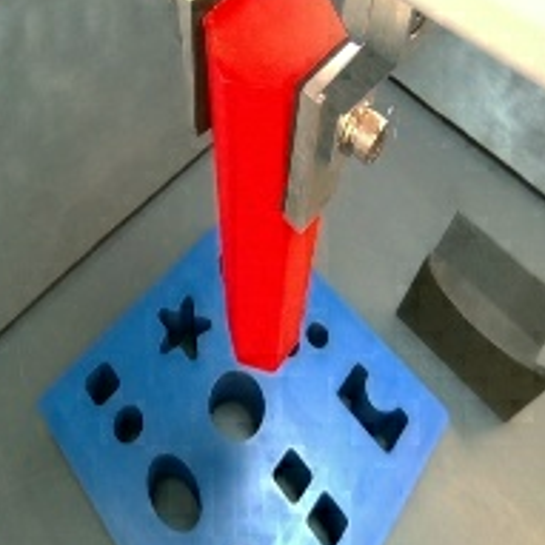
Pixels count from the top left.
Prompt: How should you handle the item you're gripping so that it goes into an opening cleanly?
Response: Hold it firmly, align it, then lower it slowly.

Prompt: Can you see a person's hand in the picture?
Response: No, there isn't one.

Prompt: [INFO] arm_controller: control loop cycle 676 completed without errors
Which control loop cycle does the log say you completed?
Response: The log says control loop cycle 676 was completed.

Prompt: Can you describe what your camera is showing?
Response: A long red bar is held between metal jaws above a blue board with variously shaped holes, with a dark grey block with a curved face off to the right on a grey surface.

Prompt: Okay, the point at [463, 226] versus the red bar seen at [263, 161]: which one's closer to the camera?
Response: The red bar seen at [263, 161].

